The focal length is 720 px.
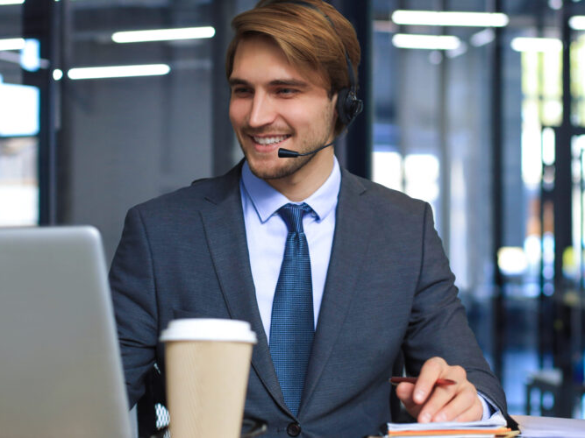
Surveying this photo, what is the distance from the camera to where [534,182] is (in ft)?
21.4

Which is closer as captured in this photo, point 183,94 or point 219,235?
point 219,235

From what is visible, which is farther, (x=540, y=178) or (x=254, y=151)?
(x=540, y=178)

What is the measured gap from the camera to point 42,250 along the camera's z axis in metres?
0.66

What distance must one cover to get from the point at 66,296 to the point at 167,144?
2490 mm

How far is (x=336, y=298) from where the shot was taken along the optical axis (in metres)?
1.35

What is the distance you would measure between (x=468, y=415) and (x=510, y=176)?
581 centimetres

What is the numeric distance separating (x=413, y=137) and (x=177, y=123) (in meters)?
3.70

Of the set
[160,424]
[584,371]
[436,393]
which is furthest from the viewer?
[584,371]

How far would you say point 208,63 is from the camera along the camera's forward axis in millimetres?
3188

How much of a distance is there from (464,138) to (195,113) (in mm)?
4009

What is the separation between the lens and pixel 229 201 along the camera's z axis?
58.1 inches

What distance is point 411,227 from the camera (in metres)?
1.52

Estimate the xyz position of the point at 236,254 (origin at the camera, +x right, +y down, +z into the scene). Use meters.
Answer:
(-0.11, 0.07, 1.39)

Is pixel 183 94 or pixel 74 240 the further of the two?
pixel 183 94

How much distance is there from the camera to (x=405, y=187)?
20.8 feet

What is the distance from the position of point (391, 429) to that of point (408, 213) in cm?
74

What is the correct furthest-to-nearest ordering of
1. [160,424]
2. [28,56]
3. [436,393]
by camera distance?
[28,56]
[160,424]
[436,393]

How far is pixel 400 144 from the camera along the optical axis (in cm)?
638

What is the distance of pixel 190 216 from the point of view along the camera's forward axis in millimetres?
1463

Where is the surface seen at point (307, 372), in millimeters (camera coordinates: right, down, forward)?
(27, 278, 1296)

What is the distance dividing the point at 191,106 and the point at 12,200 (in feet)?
2.81

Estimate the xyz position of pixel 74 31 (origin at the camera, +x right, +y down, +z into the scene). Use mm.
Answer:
(-920, -796, 3046)
